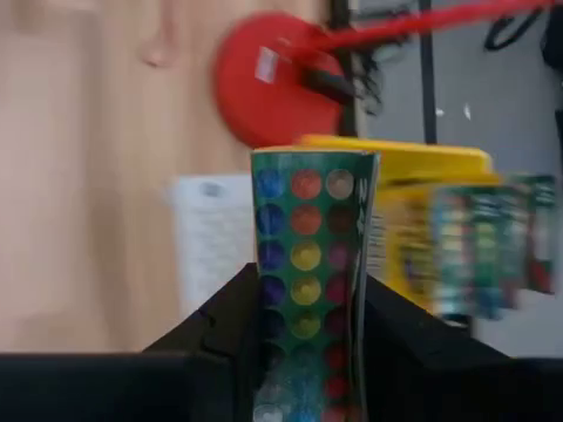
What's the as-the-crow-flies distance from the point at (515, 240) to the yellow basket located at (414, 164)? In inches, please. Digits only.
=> 3.1
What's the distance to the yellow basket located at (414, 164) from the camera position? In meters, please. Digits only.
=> 0.264
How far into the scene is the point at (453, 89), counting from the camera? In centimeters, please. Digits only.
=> 166.4
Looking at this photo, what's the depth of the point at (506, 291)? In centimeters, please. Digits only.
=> 21.3
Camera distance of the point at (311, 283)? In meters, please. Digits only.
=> 0.084
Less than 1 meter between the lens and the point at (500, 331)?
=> No
